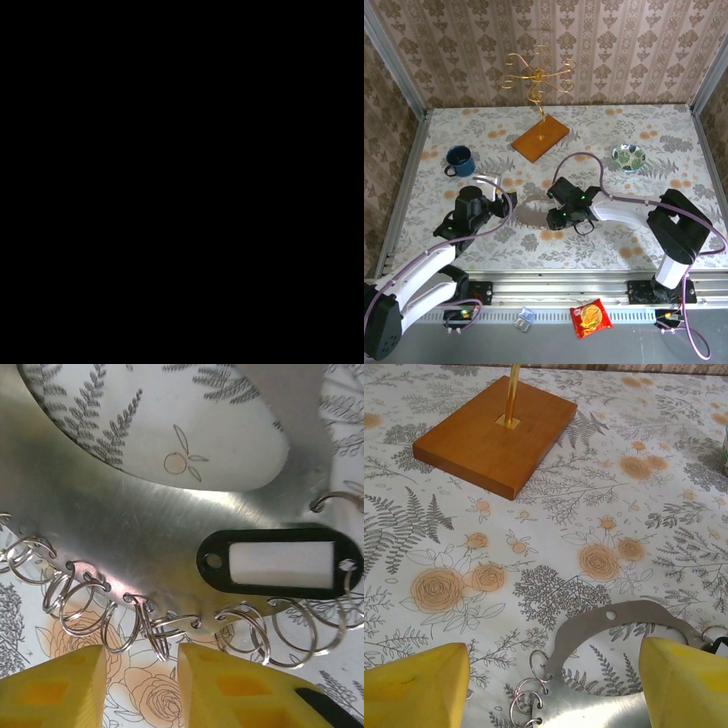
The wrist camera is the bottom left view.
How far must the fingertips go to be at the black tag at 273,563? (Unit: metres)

0.052

